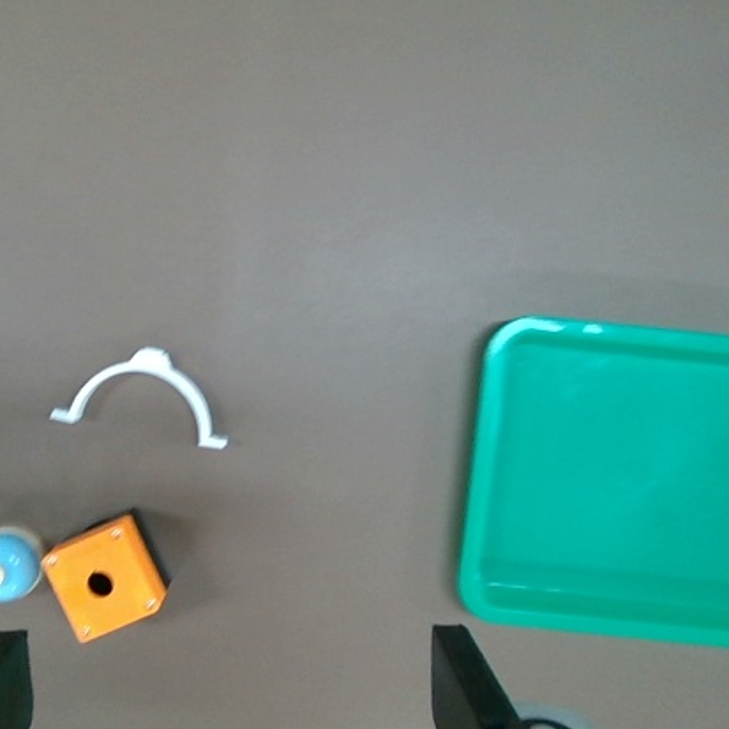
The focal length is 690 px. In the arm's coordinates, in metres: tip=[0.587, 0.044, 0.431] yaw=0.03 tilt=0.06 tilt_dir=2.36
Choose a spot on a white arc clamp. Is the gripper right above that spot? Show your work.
White arc clamp: pixel (152, 360)
Going straight down, the gripper lands at: (279, 423)
Gap right in the picture ≈ -0.107 m
Gap up in the picture ≈ 0.057 m
Picture right, in the arm's axes = (cos(yaw), sin(yaw)) = (cos(0.03), sin(0.03)) = (1.000, 0.030)
Picture up, in the arm's axes = (-sin(yaw), cos(yaw)) = (-0.030, 1.000)
Move = gap right · picture right + gap up · picture up = -0.107 · (1.000, 0.030) + 0.057 · (-0.030, 1.000) = (-0.109, 0.054) m
Goal = tip + move = (0.587, 0.044) + (-0.109, 0.054) = (0.478, 0.098) m
Length of the move = √((-0.109)² + 0.054²) = 0.122 m
Lined up (within 0.02 m)? 0.122 ≥ 0.02, so no
